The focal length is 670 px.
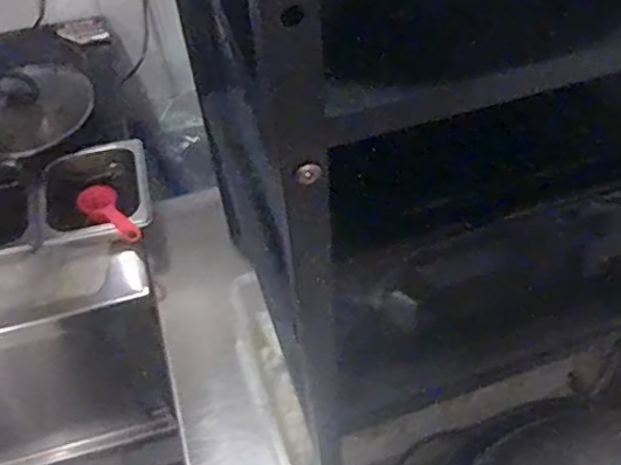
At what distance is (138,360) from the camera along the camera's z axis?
163.0 centimetres

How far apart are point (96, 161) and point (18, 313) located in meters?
0.27

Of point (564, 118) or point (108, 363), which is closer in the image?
point (564, 118)

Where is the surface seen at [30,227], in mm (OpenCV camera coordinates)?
(-431, -8, 1056)

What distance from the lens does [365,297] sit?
0.65 metres

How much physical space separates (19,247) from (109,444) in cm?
78.7

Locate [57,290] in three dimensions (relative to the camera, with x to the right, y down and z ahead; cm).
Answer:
(-39.3, 9.1, 106.3)

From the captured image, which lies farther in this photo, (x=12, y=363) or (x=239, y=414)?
(x=12, y=363)

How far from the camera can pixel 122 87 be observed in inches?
54.74

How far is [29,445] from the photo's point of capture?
158.9 cm

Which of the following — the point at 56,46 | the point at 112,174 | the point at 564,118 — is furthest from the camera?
the point at 56,46

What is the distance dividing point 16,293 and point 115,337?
57.9cm

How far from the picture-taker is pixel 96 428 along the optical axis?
1626 millimetres

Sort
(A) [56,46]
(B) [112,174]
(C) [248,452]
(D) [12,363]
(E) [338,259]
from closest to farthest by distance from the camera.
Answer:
(E) [338,259], (C) [248,452], (B) [112,174], (A) [56,46], (D) [12,363]

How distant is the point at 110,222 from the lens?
101.6cm

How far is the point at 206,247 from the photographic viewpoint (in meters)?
1.12

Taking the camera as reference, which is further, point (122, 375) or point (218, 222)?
point (122, 375)

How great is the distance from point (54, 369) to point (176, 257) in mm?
664

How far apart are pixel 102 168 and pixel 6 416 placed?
0.79 metres

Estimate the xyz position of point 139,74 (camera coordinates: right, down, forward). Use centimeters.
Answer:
(-35.4, -33.0, 141.8)

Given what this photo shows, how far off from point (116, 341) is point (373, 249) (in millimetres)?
1128

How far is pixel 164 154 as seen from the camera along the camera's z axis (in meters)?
1.55

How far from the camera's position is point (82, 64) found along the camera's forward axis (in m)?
1.31
